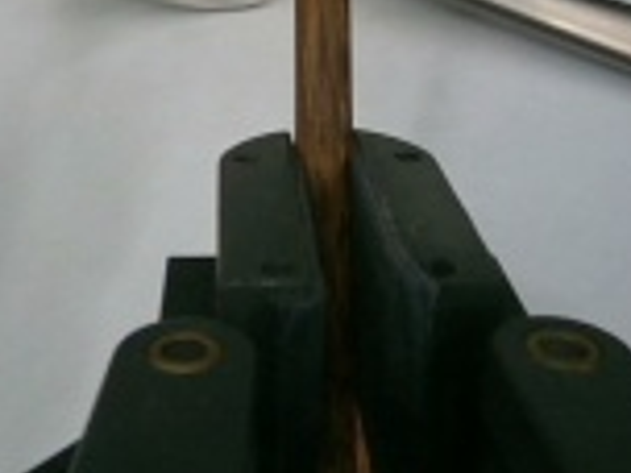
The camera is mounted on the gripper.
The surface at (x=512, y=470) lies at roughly 6.8 centimetres from the camera.
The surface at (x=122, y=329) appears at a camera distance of 17.9 centimetres.
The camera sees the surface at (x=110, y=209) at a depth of 18.1 centimetres.
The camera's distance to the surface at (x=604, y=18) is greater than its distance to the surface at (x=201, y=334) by 10.8 centimetres.
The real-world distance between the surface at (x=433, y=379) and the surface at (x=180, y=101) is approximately 11.9 centimetres.
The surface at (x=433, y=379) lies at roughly 7.8 centimetres from the camera.
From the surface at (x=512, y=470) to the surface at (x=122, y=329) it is 12.3 centimetres.
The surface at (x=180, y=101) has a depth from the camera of 18.3 centimetres.
